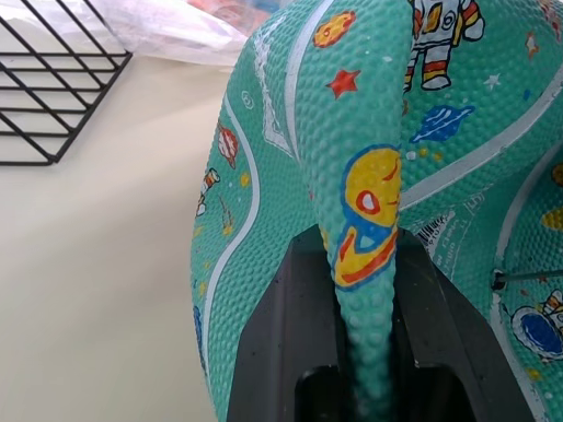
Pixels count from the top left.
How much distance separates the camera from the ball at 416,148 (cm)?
10 cm or so.

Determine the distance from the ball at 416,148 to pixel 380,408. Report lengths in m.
Around 0.06 m, point to point.

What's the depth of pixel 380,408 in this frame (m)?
The depth is 0.06 m.

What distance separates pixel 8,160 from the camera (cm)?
Roughly 31 cm.

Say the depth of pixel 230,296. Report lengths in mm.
Depth: 111 mm.

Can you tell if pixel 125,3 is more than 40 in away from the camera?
no

